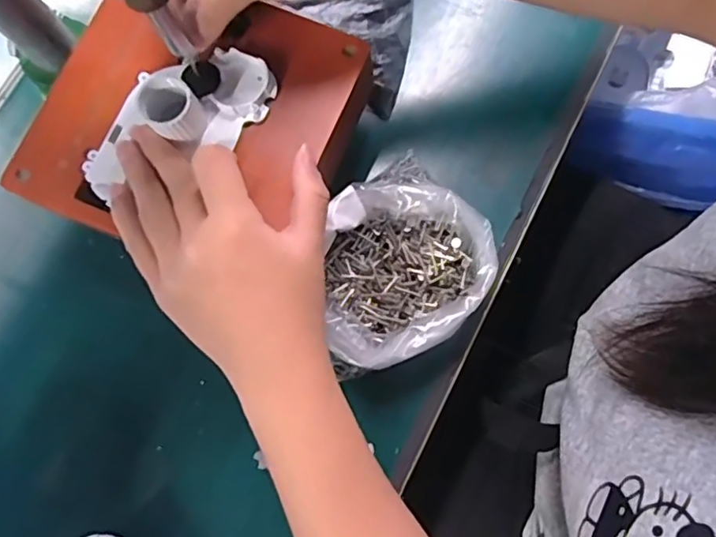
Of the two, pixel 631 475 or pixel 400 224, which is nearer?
pixel 631 475

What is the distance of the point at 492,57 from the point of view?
0.40 meters

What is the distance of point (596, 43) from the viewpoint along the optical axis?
37.6 cm

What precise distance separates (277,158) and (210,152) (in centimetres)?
4.8

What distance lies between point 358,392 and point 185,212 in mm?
149

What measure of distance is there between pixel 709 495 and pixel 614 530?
0.05 metres

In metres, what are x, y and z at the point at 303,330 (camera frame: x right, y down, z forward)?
(-0.026, 0.030, 0.278)

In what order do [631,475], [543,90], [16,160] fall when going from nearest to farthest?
[631,475] → [16,160] → [543,90]

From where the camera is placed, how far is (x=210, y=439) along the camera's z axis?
13.86 inches

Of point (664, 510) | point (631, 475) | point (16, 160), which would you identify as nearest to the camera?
point (664, 510)

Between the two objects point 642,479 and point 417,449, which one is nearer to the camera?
point 642,479

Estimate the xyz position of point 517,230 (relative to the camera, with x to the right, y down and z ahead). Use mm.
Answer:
(103, -25, 363)

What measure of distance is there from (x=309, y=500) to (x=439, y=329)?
0.11 metres

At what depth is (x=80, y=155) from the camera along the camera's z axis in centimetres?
31.4

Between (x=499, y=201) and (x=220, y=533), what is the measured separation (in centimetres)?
26.3

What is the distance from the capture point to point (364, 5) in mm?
363

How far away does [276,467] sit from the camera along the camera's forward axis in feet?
0.91

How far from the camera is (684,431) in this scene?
0.26 m

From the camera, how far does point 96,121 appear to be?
31.8 cm

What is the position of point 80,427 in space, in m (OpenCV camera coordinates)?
(-0.166, 0.096, 0.360)

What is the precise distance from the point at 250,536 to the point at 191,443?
6.4 centimetres

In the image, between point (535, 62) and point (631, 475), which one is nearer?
point (631, 475)

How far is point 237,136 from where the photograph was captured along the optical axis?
31.0 centimetres
